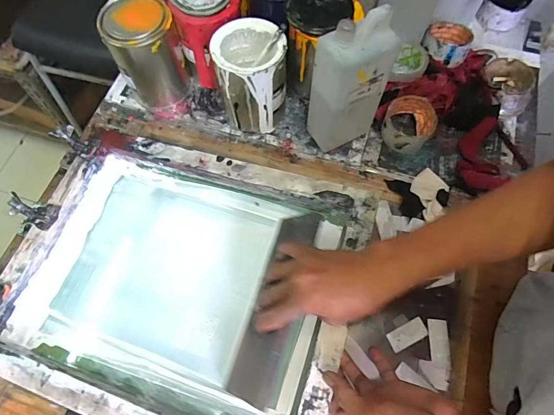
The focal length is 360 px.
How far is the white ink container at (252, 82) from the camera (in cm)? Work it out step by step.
Edges: (248, 17), (248, 132)
True size ≈ 19.0 cm
Size in pixels = 132 − 17 = 115 px
Distance from the camera = focal length × true size / size in pixels = 360 × 19.0 / 115 = 59.5 cm
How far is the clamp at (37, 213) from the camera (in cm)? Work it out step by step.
Edges: (7, 203), (57, 218)
True size ≈ 7.5 cm
Size in pixels = √((57 − 7)² + (218 − 203)²) = 52 px
Distance from the camera = focal length × true size / size in pixels = 360 × 7.5 / 52 = 51.9 cm
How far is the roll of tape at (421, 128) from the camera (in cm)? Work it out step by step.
Edges: (409, 95), (409, 154)
True size ≈ 10.1 cm
Size in pixels = 154 − 95 = 59 px
Distance from the camera = focal length × true size / size in pixels = 360 × 10.1 / 59 = 61.6 cm
